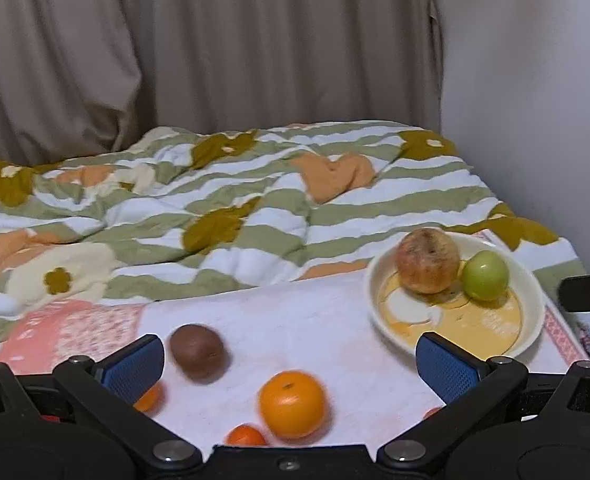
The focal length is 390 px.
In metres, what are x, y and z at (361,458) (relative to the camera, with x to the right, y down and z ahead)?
(0.012, 0.038, 0.060)

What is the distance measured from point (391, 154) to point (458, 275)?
2.372ft

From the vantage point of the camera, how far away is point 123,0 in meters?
1.09

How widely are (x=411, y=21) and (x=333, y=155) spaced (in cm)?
66.3

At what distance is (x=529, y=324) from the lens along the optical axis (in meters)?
0.35

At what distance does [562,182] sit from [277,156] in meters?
0.80

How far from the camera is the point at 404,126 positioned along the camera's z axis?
52.08 inches

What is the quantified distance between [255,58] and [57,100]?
2.464ft

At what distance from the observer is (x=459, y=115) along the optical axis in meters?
1.25

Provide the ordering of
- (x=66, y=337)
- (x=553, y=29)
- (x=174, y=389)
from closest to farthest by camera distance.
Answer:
(x=174, y=389)
(x=66, y=337)
(x=553, y=29)

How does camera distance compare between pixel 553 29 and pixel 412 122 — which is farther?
pixel 412 122

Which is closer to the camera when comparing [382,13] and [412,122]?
[382,13]

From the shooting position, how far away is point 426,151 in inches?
43.69

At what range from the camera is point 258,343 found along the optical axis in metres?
0.39

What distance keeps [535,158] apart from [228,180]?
84.7cm

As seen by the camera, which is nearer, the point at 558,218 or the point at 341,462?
the point at 341,462

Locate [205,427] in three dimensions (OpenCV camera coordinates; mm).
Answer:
(-79, 167, 316)

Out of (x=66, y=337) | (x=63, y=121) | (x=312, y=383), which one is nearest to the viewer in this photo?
(x=312, y=383)

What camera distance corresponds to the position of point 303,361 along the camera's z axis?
0.37 meters

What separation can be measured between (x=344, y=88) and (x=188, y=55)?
0.61m

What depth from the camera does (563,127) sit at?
764 mm

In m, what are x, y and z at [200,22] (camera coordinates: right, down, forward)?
(-0.336, -0.783, 1.228)

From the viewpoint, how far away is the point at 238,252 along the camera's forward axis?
2.419 feet
